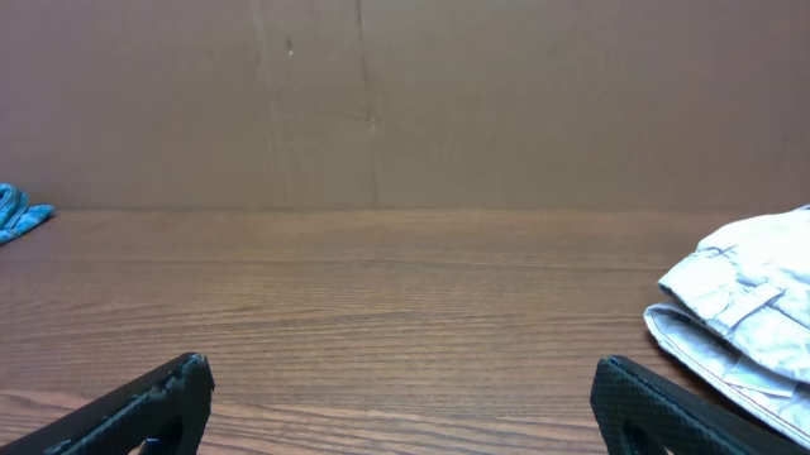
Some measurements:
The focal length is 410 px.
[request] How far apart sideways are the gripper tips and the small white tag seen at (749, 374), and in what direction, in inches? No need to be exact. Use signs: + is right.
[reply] 9
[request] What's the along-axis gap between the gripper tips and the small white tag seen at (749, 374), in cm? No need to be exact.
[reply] 14
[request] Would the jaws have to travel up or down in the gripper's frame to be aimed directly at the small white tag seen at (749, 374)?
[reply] down
